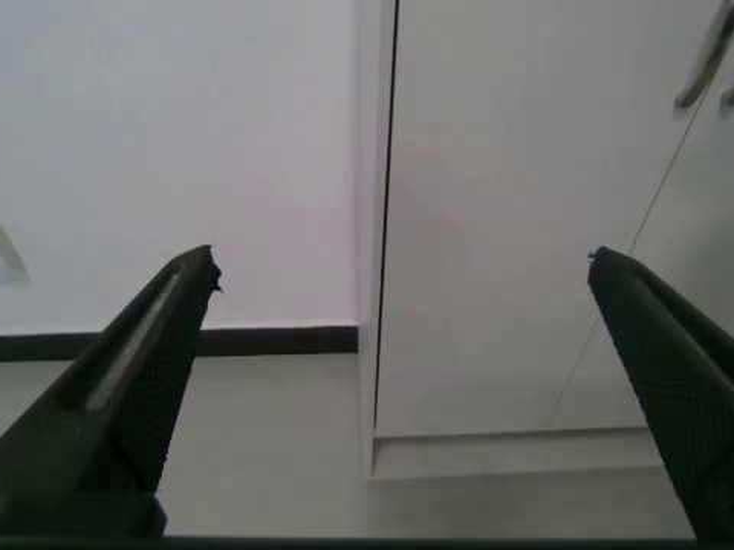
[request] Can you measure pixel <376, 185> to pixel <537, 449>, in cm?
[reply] 51.4cm
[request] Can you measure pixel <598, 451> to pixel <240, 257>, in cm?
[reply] 57.1cm
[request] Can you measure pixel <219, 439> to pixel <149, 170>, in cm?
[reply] 37.5cm
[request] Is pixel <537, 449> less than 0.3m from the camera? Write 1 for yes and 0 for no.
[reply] 0
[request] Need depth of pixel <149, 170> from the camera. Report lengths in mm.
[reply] I'd say 586mm.
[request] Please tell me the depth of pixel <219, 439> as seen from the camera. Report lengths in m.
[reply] 0.696m, roughly.
